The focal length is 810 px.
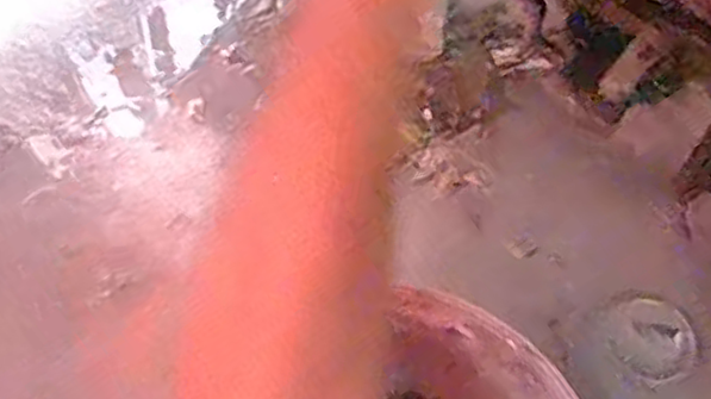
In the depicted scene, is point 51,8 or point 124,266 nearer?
point 124,266

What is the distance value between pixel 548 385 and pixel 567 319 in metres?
0.366

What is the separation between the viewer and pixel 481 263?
918 millimetres

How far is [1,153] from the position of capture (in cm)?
93.2

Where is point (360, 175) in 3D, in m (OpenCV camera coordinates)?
(0.006, -0.028, 0.967)

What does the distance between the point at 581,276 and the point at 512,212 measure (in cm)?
10.4

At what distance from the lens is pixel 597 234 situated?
2.966 feet

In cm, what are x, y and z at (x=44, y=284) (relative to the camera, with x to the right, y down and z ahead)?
(-34.0, 9.2, 87.1)

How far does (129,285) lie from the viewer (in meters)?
0.884

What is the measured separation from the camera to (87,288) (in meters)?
0.878

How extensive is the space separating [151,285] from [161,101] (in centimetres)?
22.6

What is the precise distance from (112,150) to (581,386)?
595mm

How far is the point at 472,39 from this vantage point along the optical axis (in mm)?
941

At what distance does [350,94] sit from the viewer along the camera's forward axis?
97.7cm

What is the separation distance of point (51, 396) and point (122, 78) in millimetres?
379

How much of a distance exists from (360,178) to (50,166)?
360mm

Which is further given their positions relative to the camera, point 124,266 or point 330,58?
point 330,58

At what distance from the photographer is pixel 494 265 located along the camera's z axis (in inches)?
36.11

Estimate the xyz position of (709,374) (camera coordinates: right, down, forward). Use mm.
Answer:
(380, 188, 876)

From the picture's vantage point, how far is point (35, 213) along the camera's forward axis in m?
0.898
